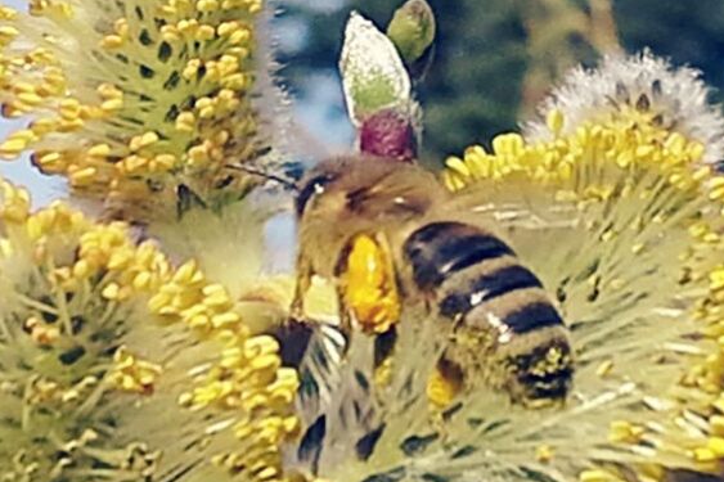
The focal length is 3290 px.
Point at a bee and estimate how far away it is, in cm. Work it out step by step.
Pixel: (430, 271)
Edge pixels: (304, 181), (569, 382)
Apparent span = √((569 - 304)² + (382 - 181)²) = 333 px
Actual span ≈ 1.2 cm
Depth = focal length × actual span / apparent span = 3290 × 1.2 / 333 = 11.9 cm
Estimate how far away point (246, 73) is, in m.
0.127
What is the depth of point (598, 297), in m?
0.123
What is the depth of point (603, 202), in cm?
12.4
